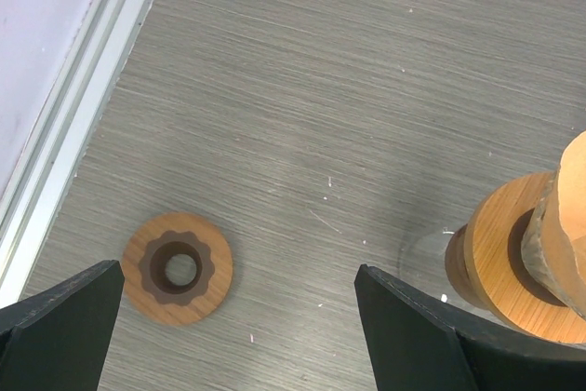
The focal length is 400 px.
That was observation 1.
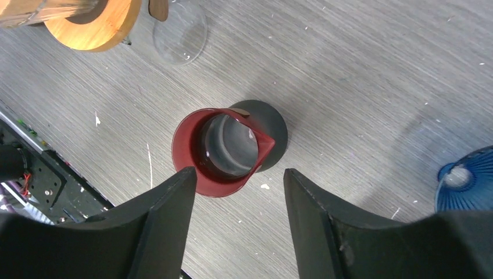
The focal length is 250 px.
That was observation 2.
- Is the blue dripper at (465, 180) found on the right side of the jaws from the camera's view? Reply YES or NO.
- YES
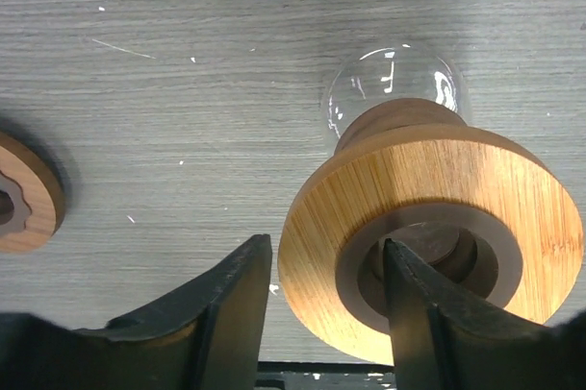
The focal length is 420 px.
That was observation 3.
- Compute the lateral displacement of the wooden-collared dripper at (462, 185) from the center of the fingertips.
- right 4.0 centimetres
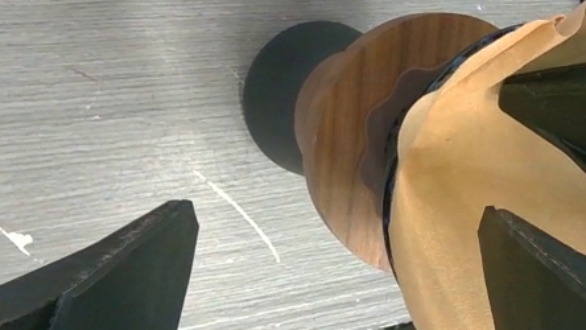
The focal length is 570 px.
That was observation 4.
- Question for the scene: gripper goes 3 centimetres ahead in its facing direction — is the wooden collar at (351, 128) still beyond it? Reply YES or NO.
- YES
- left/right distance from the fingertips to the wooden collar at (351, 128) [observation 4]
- right 0.6 centimetres
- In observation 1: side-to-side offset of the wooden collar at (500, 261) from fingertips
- right 15.2 centimetres
